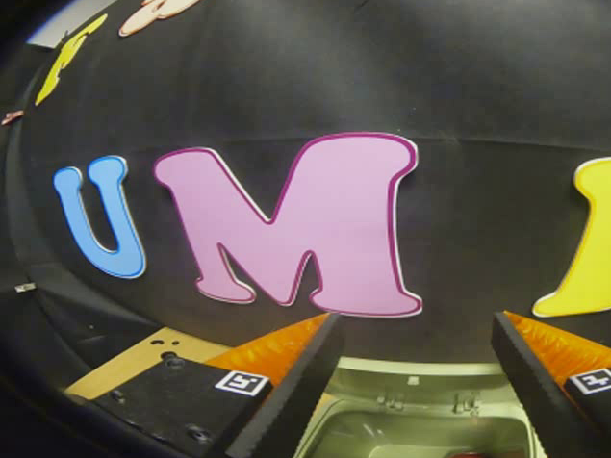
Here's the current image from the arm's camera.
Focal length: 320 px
How much distance separates the camera from the spot at pixel [402, 292]? Tell me briefly.
It's about 0.367 m away.
What's the distance from my viewpoint to the spot at pixel [301, 235]? Tell me briefly.
It's roughly 0.375 m from the lens.
From where this photo was taken, how far away is the spot at pixel [225, 371]? Tell me briefly.
Approximately 0.093 m.
is the spot at pixel [606, 278] further away than 0.6 m from cam
No.
please estimate depth for the spot at pixel [394, 289]
Tell me briefly.
Somewhere near 0.369 m.
